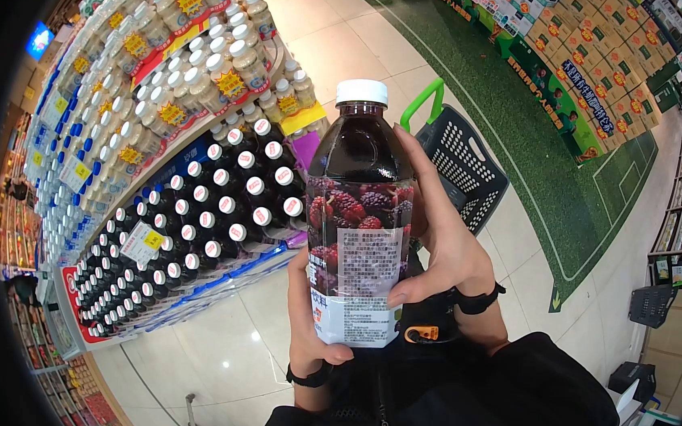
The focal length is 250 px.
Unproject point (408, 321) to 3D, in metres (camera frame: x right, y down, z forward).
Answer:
(0.093, 0.157, 0.322)

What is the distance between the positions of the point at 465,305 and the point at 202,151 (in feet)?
3.26

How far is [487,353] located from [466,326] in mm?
53

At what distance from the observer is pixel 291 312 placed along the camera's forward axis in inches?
9.49

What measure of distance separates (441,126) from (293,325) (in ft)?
3.48

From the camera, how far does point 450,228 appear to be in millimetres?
189

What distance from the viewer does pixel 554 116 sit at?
1504 millimetres

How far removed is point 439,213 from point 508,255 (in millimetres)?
1625

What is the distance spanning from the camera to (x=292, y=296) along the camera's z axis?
9.26 inches

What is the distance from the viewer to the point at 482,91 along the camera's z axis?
1.59 metres

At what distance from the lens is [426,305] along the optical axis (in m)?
0.35

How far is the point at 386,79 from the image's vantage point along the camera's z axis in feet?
5.47

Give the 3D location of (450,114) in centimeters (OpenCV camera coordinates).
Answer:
(45.7, -42.1, 91.6)

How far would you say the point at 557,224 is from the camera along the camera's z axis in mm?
1406

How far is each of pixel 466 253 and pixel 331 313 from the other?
12.7cm

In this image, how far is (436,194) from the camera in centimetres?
18.4

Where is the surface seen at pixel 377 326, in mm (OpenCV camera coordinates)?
(28, 93, 187)
